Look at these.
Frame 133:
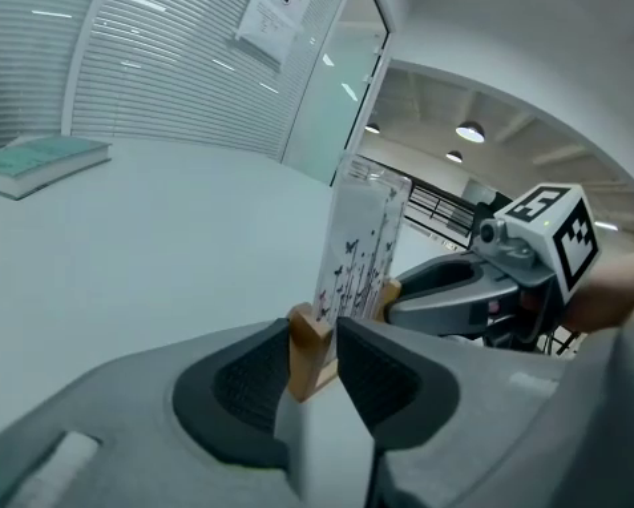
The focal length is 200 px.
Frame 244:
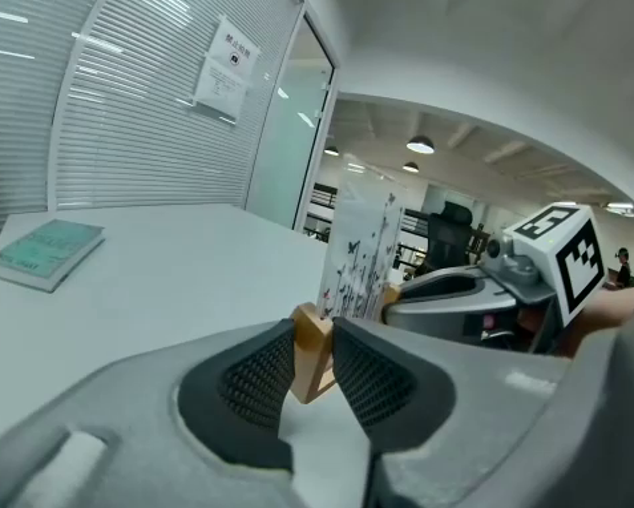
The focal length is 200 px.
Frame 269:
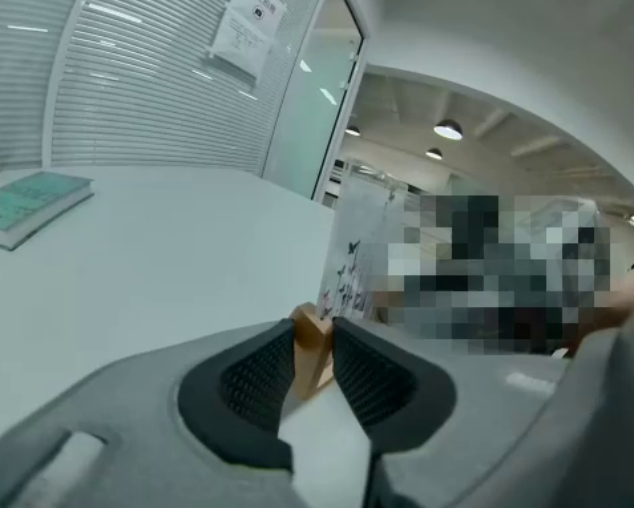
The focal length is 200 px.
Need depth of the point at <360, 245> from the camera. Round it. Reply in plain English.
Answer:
It's about 5 in away.
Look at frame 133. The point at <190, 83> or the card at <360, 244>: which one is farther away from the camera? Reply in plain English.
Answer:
The point at <190, 83> is further away.
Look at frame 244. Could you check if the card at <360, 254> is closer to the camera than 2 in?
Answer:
No.
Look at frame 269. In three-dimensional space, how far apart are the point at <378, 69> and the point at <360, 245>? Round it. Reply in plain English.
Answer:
Straight line: 101 in.
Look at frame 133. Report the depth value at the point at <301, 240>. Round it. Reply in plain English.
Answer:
About 13 in from the camera.
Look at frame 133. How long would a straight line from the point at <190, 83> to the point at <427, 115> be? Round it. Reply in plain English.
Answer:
~185 in
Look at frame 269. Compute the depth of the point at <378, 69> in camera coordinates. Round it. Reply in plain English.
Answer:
The point at <378, 69> sits about 63 in away.
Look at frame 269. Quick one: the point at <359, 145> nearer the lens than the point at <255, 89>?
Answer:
No.
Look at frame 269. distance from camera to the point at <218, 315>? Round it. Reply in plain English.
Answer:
It's 9 in away.
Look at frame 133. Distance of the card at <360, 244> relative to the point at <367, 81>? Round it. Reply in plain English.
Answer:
It comes to 88 in.
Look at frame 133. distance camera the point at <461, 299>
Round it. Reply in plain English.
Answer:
Close to 5 in.
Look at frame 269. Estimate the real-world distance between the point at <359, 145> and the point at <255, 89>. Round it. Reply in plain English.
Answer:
About 147 in apart.
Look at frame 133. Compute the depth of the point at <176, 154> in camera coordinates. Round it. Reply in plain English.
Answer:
That's 18 in.
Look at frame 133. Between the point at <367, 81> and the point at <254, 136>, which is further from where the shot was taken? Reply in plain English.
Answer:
That would be the point at <367, 81>.
